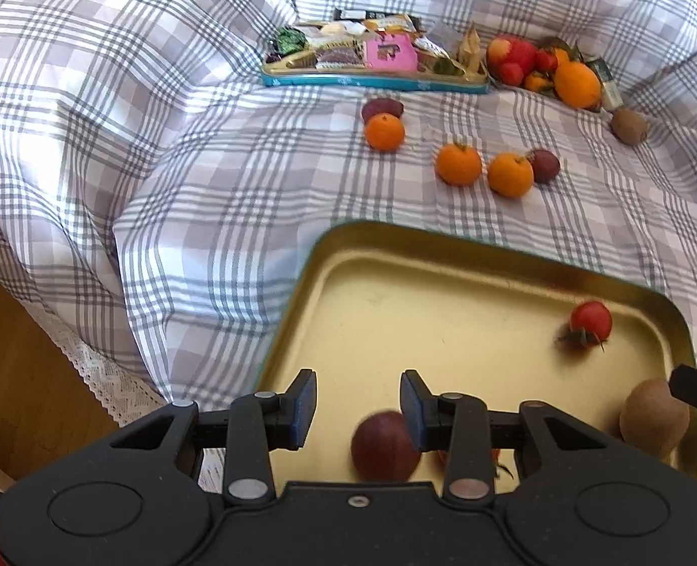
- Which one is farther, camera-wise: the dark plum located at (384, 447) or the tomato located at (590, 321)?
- the tomato
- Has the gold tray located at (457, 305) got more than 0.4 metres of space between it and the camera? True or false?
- false
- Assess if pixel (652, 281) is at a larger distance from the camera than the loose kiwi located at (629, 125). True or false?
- false
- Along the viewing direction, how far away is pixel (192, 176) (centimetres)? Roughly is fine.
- about 33 centimetres
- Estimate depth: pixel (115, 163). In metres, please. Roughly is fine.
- about 0.34 metres
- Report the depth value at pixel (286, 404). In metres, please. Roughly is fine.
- about 0.11 metres
